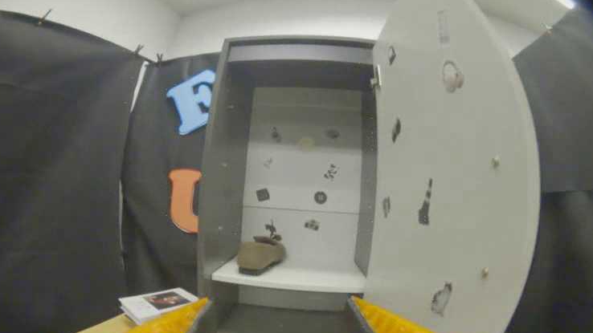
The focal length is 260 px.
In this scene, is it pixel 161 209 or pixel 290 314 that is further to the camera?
pixel 161 209

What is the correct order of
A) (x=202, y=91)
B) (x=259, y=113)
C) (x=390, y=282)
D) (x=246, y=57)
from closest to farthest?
(x=390, y=282) → (x=246, y=57) → (x=259, y=113) → (x=202, y=91)

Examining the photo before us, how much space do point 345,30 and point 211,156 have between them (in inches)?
54.61

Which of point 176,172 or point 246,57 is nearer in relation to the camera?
point 246,57

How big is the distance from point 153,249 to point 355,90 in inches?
44.26

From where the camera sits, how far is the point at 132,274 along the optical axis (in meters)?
0.978

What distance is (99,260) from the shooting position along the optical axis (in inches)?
33.02

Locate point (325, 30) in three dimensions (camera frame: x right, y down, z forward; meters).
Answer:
(0.195, -0.995, 1.412)

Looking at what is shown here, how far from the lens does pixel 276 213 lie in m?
0.764

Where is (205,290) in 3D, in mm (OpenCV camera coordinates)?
(-196, 305, 472)

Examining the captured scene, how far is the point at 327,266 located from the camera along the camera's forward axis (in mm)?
651

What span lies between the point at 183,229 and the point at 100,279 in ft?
1.717

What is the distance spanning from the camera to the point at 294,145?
0.802m

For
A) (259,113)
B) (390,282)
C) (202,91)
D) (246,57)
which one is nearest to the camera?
(390,282)

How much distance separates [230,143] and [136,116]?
0.809 m

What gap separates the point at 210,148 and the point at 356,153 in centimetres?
44.9

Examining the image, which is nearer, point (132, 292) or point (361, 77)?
point (361, 77)

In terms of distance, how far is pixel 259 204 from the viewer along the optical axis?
77.2cm

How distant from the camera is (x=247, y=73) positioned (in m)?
0.672

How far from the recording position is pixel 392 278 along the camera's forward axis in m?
0.348

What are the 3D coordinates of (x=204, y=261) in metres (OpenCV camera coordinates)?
(-0.191, 0.225, 0.480)

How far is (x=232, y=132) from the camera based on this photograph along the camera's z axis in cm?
65.4

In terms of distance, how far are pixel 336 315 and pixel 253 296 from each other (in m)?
0.273
